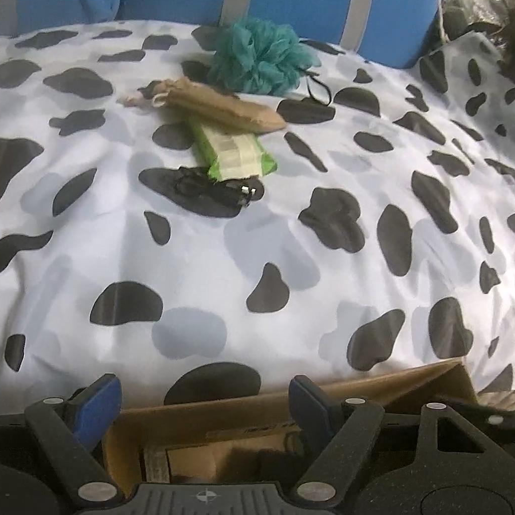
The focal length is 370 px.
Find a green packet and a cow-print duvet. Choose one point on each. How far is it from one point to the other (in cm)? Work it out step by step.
Green packet: pixel (234, 155), depth ~ 30.8 cm
Cow-print duvet: pixel (8, 244), depth ~ 23.4 cm
Gap in the image plane ~ 18.7 cm
Depth gap = 30.8 - 23.4 = 7.4 cm
Distance = sqrt(gap in the image plane**2 + depth gap**2) = sqrt(18.7**2 + 7.4**2) = 20.1 cm
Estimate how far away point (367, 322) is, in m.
0.28
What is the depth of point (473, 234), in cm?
33.7
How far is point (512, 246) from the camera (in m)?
0.34
